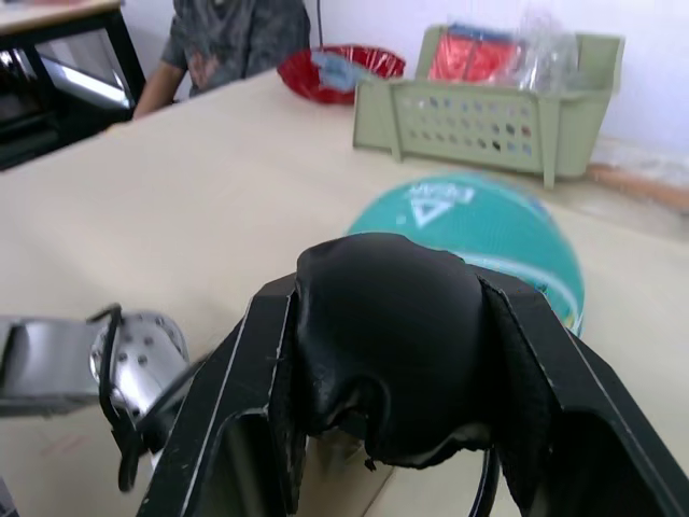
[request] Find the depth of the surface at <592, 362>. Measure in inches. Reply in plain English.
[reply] Looks like 2.4 in.
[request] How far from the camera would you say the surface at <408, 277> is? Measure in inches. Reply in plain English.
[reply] About 2.7 in.
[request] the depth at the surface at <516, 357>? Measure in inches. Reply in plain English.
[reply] I'd estimate 2.5 in.
